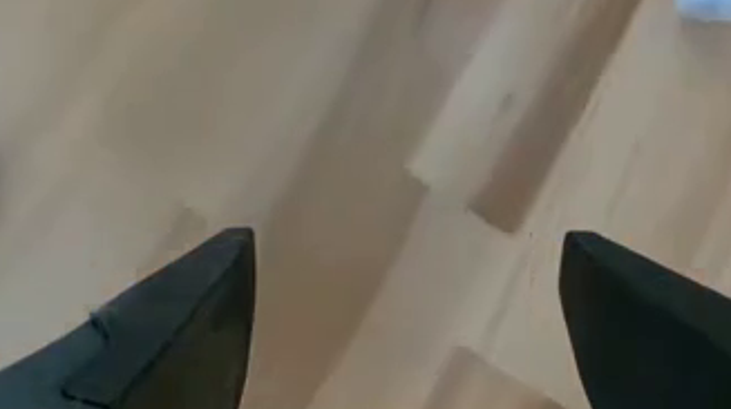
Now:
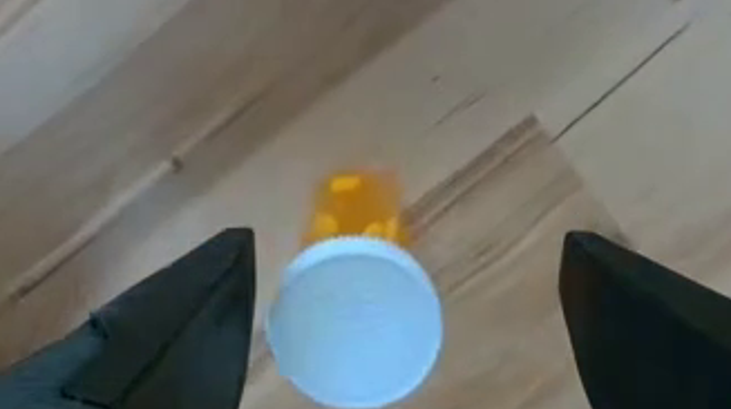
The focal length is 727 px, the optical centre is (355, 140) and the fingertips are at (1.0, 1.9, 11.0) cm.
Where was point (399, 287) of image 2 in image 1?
out of view
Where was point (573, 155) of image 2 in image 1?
[495, 360]
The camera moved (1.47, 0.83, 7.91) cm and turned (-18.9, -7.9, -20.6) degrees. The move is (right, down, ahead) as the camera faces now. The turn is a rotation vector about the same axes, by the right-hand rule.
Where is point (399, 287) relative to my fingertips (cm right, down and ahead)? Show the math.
Same point in image 1: out of view, so can't triangulate
Depth ≈ 11.0 cm
Right of the camera = (x - centre x) × depth / focal length = (399 - 355) × 11.0 / 727 = 0.7 cm
Down from the camera = (y - centre y) × depth / focal length = (287 - 140) × 11.0 / 727 = 2.2 cm
Offset = (right, down, depth) - fingertips = (0.7, 2.2, 11.0) - (1.0, 1.9, 11.0) = (-0.3, 0.3, 0.0) cm
Between the fingers? yes
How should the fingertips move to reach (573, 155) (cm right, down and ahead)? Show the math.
Same point in image 1: (495, 360)
Lens distortion: small, but the parallax is too slight for a reliable depth
Depth ≈ 17.0 cm
Right of the camera = (x - centre x) × depth / focal length = (573 - 355) × 17.0 / 727 = 5.1 cm
Down from the camera = (y - centre y) × depth / focal length = (155 - 140) × 17.0 / 727 = 0.4 cm
Offset = (right, down, depth) - fingertips = (5.1, 0.4, 17.0) - (1.0, 1.9, 11.0) = (4.1, -1.5, 6.0) cm
Between the fingers? no
